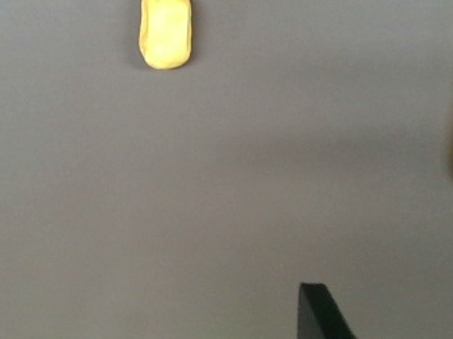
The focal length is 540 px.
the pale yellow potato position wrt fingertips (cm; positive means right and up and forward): (0, 12, 40)
